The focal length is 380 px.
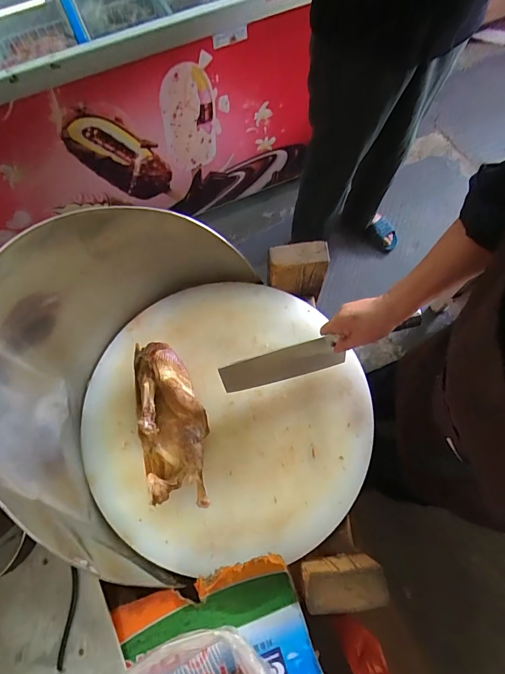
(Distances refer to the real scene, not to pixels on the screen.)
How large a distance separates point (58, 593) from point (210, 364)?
0.381 metres

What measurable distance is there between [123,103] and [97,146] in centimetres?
15.6

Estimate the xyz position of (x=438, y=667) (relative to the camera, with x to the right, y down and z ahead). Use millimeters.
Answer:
(601, 1067, 1218)

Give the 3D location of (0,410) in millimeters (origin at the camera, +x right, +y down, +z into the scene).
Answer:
(-293, 85, 438)

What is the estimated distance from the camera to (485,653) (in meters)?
1.209

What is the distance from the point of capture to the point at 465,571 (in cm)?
126.4

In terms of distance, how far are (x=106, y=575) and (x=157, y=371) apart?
0.266 metres

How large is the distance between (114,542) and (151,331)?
1.093ft

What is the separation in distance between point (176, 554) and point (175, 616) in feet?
0.253

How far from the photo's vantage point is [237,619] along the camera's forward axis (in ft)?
1.623

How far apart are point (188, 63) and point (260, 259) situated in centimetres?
83.4

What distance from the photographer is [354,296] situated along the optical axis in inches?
69.40

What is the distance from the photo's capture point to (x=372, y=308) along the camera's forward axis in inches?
20.66

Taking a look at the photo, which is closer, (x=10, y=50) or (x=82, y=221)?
(x=82, y=221)

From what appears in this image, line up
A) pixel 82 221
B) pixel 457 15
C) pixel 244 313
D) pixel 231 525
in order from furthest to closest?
pixel 457 15 > pixel 244 313 > pixel 231 525 > pixel 82 221

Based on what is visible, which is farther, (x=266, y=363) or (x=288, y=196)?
(x=288, y=196)

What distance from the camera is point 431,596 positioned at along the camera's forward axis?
1.273 meters

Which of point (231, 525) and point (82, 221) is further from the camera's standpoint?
point (231, 525)

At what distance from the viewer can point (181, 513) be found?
57.5cm

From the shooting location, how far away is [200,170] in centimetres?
146.9

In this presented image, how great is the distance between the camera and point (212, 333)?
0.685 m

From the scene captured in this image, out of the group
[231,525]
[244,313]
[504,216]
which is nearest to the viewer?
[504,216]

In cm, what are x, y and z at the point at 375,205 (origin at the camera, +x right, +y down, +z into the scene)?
(46.3, -49.8, 142.6)
